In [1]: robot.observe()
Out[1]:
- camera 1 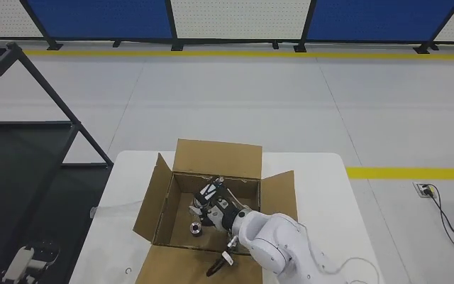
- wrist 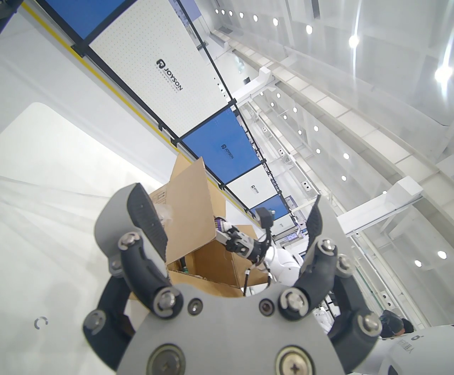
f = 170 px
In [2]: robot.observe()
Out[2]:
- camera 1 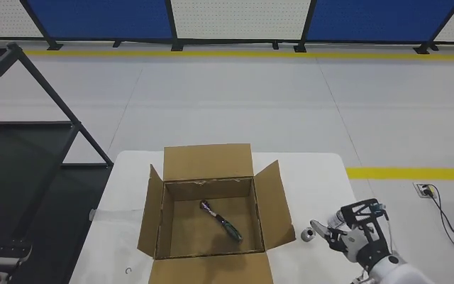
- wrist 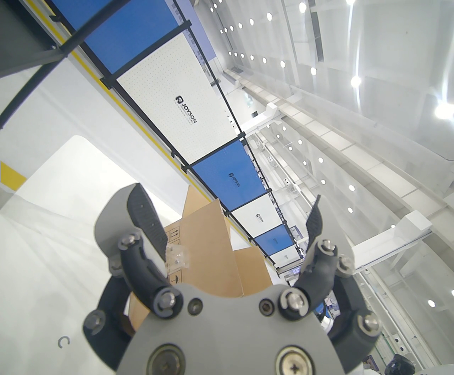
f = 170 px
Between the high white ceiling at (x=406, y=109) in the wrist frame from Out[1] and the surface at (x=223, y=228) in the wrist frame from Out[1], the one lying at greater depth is the high white ceiling at (x=406, y=109) in the wrist frame from Out[1].
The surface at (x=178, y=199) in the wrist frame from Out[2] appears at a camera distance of 7.2 ft.
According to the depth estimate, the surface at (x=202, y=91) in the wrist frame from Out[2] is 7.2 ft from the camera.
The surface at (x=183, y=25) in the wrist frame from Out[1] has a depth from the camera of 5.7 ft.
